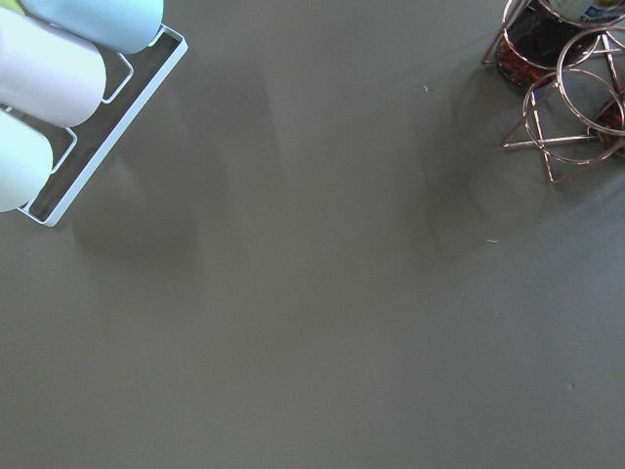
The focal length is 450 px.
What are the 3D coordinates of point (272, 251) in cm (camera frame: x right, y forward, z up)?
(-3.7, 42.0, -1.3)

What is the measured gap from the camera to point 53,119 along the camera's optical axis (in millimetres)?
359

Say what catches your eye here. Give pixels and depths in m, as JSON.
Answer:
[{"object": "cup rack", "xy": [119, 128], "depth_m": 0.445}]

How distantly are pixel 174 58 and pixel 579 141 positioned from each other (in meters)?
0.408

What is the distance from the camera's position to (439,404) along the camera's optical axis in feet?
1.279

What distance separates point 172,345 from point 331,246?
0.168 metres

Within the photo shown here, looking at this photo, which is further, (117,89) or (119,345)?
(117,89)

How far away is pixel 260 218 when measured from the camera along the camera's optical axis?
42.7 centimetres

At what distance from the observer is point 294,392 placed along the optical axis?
1.293 ft

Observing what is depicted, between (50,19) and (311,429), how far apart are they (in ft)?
1.238

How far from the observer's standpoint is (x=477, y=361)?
0.397m

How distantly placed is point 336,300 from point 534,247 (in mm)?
188

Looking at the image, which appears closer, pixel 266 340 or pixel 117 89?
pixel 266 340

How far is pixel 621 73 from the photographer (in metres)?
0.450

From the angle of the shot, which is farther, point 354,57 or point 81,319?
point 354,57

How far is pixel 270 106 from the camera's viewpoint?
1.477 ft

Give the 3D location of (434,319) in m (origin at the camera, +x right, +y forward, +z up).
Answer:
(0.108, 0.405, -0.074)

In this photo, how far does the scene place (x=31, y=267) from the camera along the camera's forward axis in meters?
0.422
